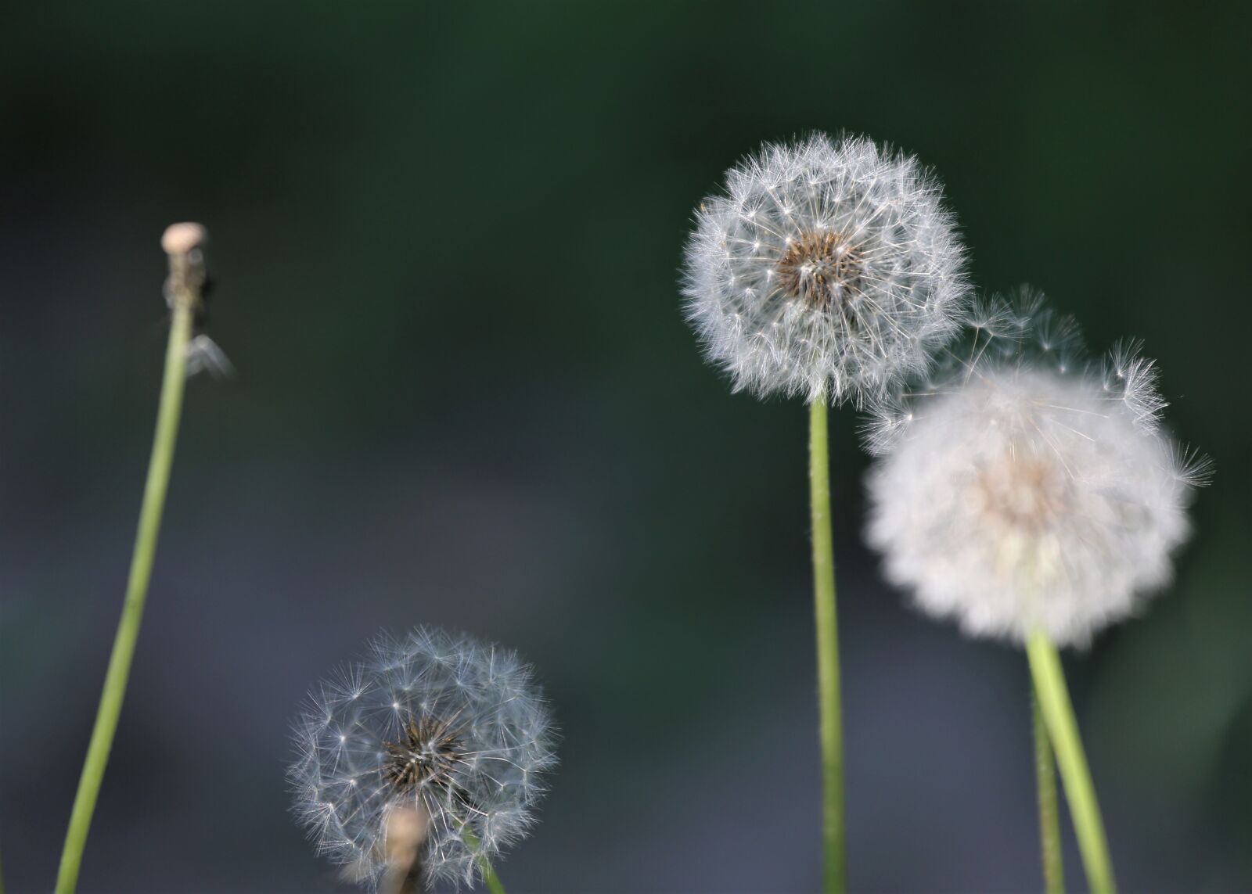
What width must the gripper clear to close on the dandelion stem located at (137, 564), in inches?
Somewhere near 0.1 in.
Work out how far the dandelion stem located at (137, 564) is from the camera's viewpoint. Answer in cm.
The camera is 27.1 cm from the dandelion stem located at (137, 564).
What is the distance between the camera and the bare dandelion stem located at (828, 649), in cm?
Depth: 28.0 cm.
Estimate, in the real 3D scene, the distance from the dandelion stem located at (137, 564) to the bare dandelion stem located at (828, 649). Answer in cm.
About 10.0 cm apart.
